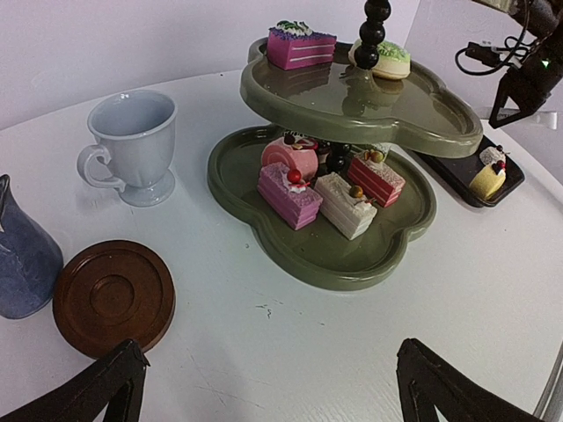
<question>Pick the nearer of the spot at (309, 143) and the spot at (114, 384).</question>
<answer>spot at (114, 384)</answer>
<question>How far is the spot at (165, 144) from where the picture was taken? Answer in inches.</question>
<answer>10.0</answer>
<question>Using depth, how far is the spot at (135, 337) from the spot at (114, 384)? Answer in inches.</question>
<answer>5.7</answer>
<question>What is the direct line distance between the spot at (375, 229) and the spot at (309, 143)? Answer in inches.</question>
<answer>4.6</answer>
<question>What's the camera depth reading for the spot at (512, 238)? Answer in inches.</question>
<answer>13.5</answer>
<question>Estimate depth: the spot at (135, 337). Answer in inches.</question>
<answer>7.7</answer>
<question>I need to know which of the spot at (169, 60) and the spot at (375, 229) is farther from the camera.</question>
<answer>spot at (169, 60)</answer>
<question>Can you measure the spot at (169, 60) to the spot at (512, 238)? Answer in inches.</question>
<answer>25.1</answer>
